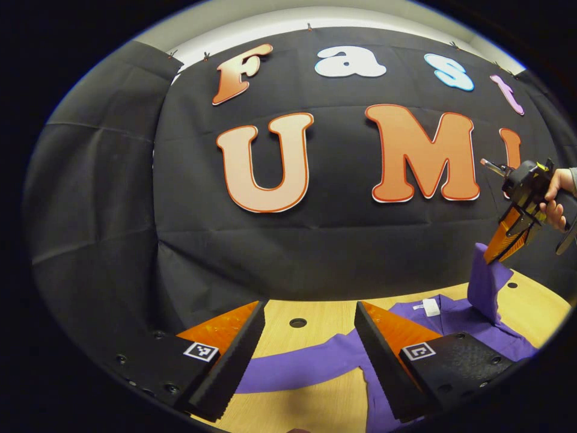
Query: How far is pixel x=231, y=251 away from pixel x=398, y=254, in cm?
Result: Around 58.2 cm.
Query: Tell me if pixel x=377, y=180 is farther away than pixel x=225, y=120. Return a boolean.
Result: False
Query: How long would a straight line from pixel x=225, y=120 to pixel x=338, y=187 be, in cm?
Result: Around 48.4 cm.
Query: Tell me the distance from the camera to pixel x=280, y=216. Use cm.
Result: Around 60.5 cm.
